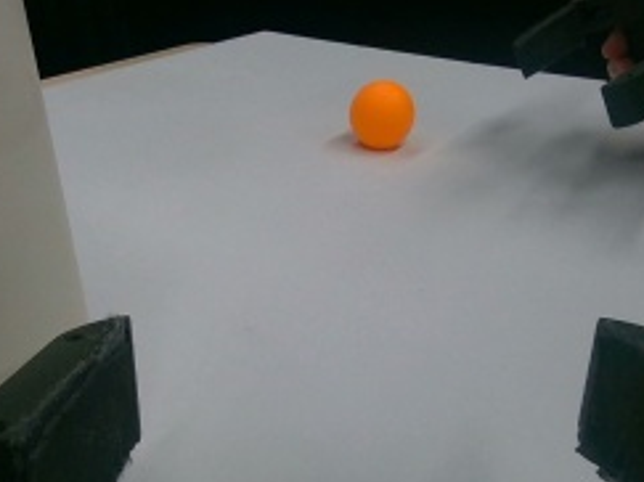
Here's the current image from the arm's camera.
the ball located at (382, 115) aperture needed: 0.039 m
